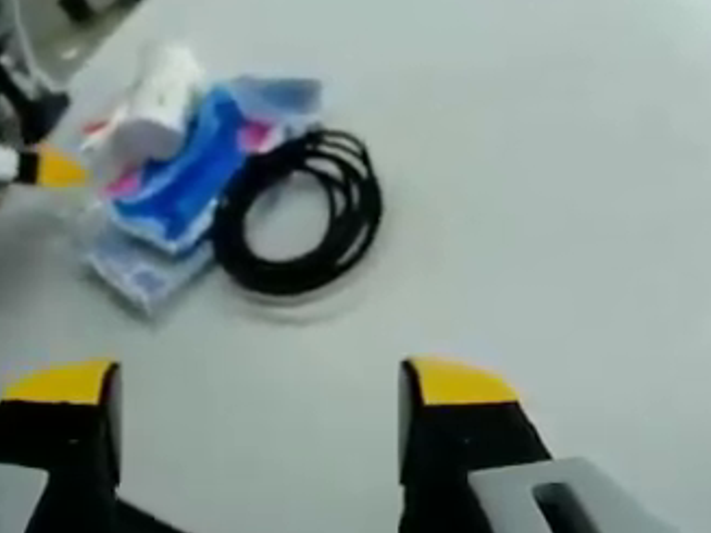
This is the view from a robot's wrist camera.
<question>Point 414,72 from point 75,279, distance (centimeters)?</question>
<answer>31.9 cm</answer>
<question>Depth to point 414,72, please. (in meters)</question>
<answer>0.347 m</answer>
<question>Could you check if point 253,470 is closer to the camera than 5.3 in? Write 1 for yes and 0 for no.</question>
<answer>0</answer>
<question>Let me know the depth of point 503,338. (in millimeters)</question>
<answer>218 mm</answer>
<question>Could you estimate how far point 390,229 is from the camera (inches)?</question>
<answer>10.7 in</answer>
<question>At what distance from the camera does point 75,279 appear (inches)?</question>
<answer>12.4 in</answer>
